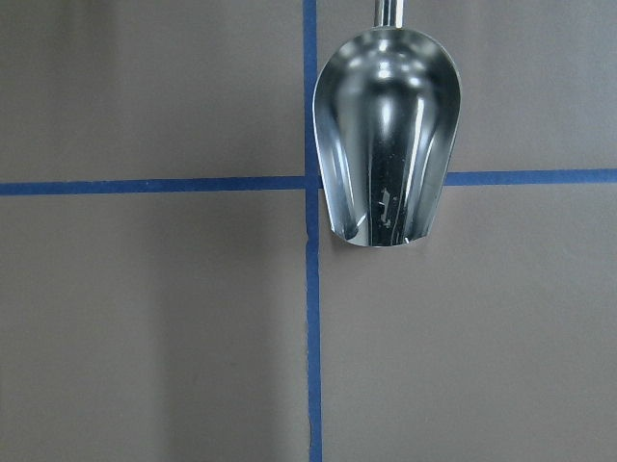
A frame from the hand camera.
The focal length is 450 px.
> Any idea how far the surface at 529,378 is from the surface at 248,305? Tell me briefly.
Around 22.0cm.
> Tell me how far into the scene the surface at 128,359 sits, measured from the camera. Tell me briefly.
Its depth is about 34.9cm.
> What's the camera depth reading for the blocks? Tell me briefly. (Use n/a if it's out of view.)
n/a
